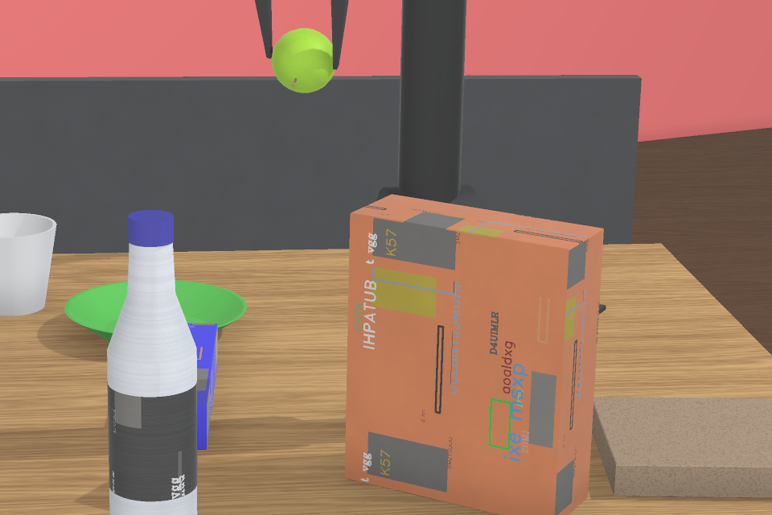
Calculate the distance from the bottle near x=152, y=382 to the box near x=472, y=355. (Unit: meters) roughly 0.23 m
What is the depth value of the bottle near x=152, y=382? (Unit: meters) roughly 1.30 m
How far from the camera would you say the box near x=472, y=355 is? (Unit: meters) roughly 1.39 m
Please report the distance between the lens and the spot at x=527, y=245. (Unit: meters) roughly 1.35 m
